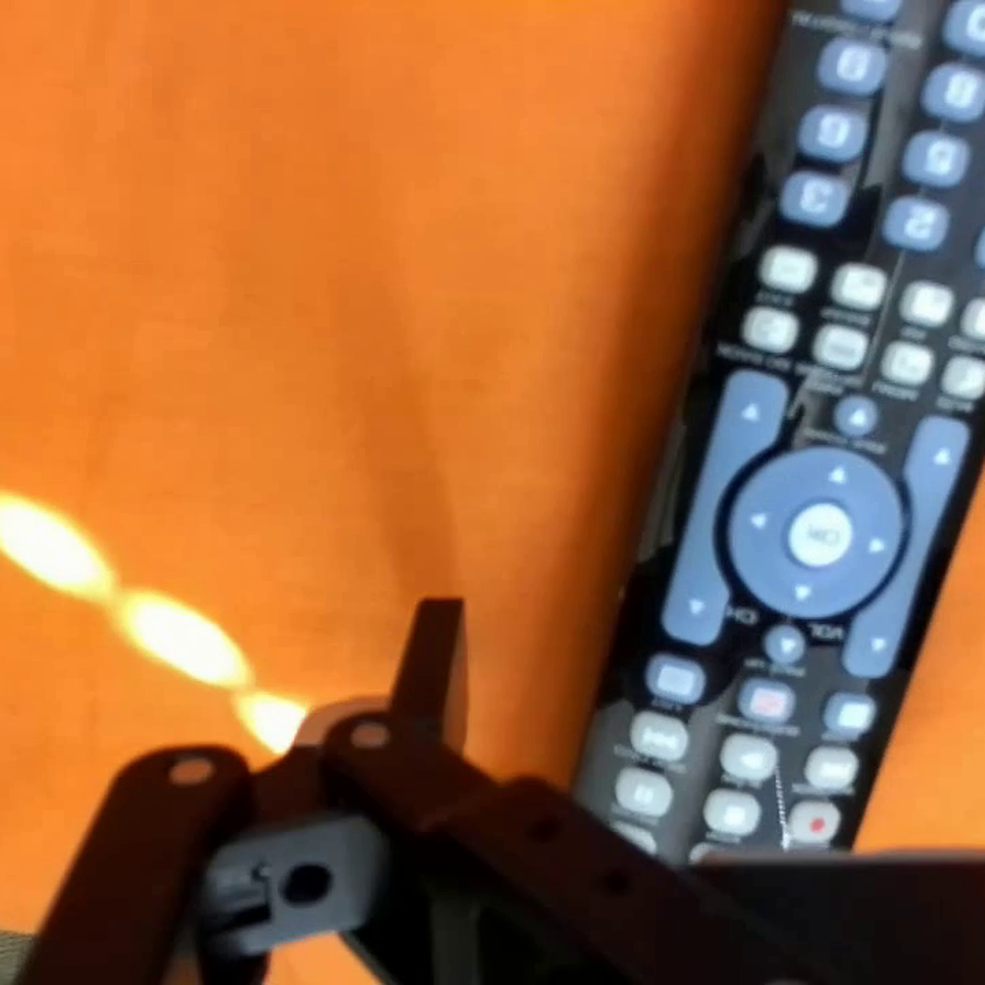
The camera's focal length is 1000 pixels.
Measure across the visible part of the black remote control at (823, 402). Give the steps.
Physical size ≈ 4.5 cm
Endpoints: (696, 359), (982, 457)
Apparent size = √((982 - 696)² + (457 - 359)²) = 302 px
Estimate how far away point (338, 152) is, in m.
0.14
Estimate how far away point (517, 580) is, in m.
0.16
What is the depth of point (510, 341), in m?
0.15
